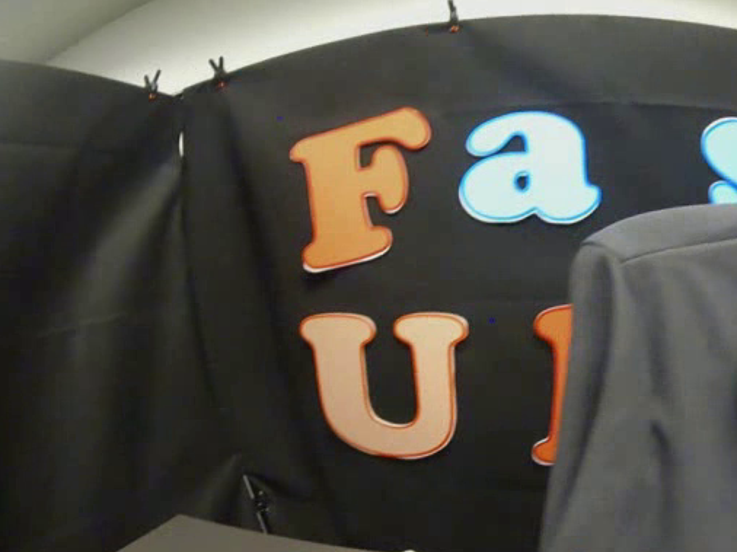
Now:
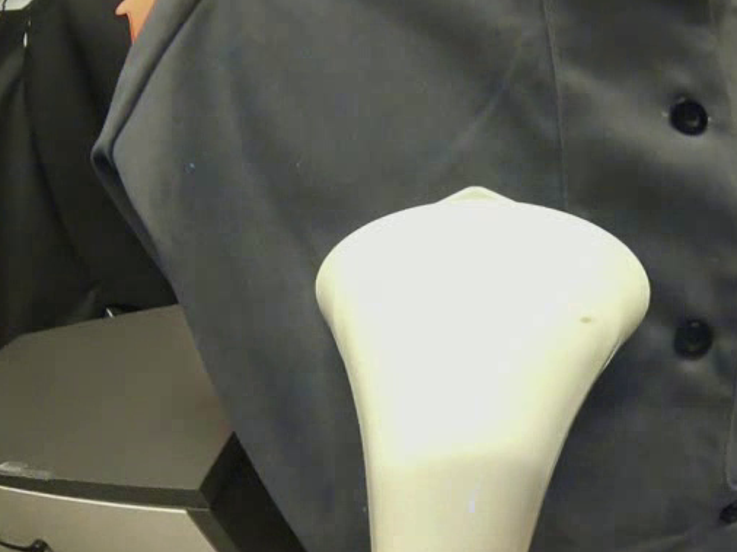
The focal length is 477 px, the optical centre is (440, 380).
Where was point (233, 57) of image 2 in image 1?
out of view
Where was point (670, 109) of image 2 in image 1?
out of view
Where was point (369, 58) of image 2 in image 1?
out of view
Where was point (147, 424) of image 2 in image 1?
out of view
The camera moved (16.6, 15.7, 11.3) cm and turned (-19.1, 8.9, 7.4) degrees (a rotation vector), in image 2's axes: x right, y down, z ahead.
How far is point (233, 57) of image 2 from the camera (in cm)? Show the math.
Same point in image 1: out of view, so can't triangulate
Depth ≈ 12.6 cm
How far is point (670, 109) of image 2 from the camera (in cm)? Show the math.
Same point in image 1: out of view, so can't triangulate
Depth ≈ 12.2 cm
